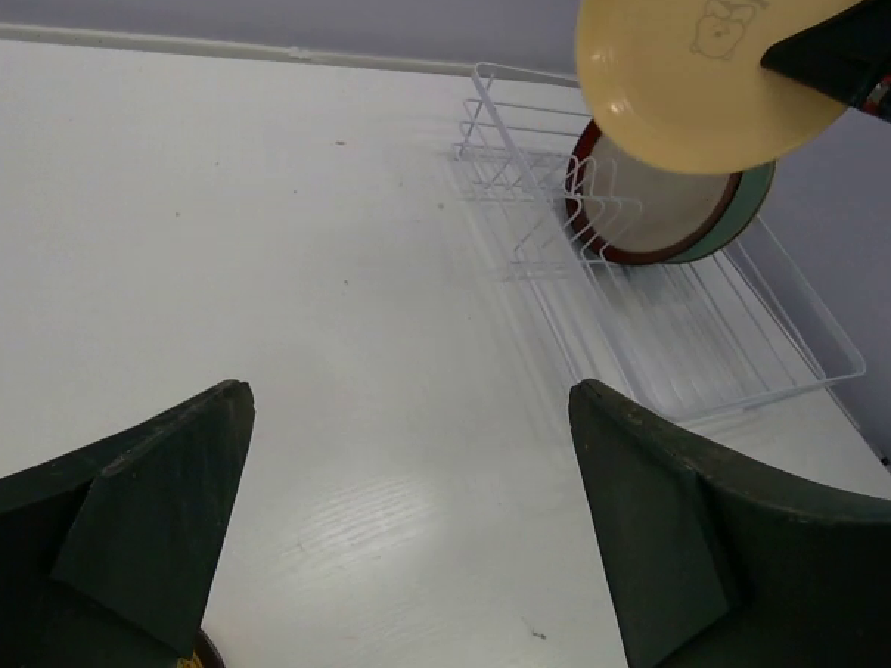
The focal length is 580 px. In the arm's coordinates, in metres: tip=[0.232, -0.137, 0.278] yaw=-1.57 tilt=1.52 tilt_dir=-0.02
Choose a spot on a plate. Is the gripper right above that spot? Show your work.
Plate: at (673, 33)
Spot straight below the gripper: (264, 592)
Offset right in the picture ≈ 0.200 m
Offset up in the picture ≈ 0.342 m
Picture right, in the arm's axes = (cos(yaw), sin(yaw)) = (cos(-1.57), sin(-1.57)) = (0.001, -1.000)
Picture up, in the arm's axes = (-sin(yaw), cos(yaw)) = (1.000, 0.001)
Move = offset right × picture right + offset up × picture up = 0.200 × (0.001, -1.000) + 0.342 × (1.000, 0.001) = (0.342, -0.200) m
New position = tip + move = (0.232, -0.137) + (0.342, -0.200) = (0.574, -0.337) m
Distance to move = √(0.342² + (-0.200)²) = 0.396 m
Lined up (within 0.02 m)? 0.396 ≥ 0.02, so no
